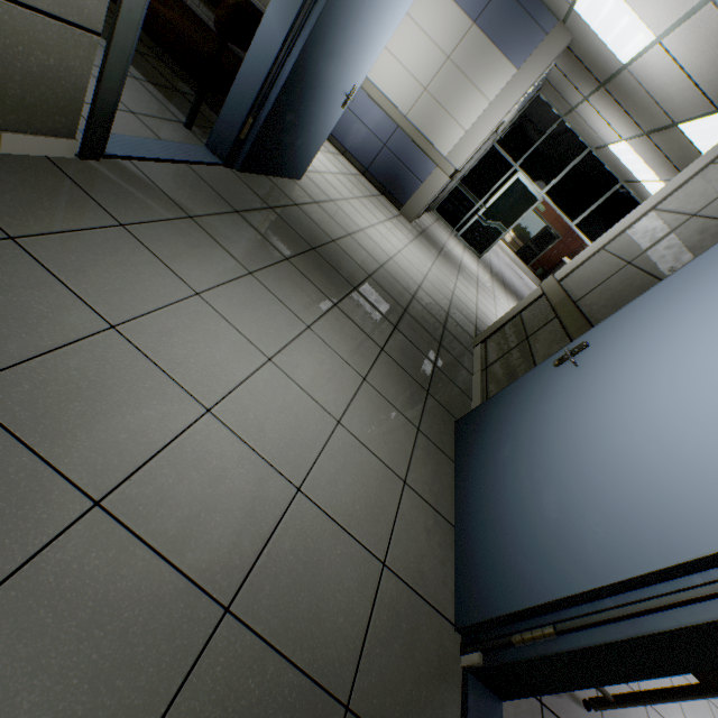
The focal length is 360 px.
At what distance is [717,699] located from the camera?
9.11ft

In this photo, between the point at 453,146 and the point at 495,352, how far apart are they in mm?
4109

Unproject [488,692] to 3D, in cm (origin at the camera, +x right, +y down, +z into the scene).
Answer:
(53, 137, 147)

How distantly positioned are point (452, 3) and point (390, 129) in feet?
5.77

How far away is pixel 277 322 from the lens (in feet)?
7.07

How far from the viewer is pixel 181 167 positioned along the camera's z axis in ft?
8.39

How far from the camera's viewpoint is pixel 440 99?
19.0ft

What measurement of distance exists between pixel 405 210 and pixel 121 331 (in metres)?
6.07

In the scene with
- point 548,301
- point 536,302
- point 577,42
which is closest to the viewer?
point 548,301

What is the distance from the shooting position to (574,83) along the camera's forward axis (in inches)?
243

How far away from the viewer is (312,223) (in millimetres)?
3506

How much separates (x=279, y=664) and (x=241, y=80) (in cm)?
346

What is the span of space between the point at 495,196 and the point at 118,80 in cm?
859

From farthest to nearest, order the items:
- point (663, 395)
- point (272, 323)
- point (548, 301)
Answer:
point (548, 301) > point (272, 323) > point (663, 395)

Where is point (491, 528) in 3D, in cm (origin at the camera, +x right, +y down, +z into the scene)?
(65, 83, 176)

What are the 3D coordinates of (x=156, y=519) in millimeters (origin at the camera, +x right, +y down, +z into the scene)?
(-632, 502, 1120)

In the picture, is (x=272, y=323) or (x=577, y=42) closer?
(x=272, y=323)

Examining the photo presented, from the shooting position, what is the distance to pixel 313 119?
3.30 metres

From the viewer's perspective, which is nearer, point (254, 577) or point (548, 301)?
point (254, 577)

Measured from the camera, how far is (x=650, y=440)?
4.68ft

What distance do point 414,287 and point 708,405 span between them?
325 centimetres

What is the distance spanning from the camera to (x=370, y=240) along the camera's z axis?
173 inches

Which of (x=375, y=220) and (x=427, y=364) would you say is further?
(x=375, y=220)
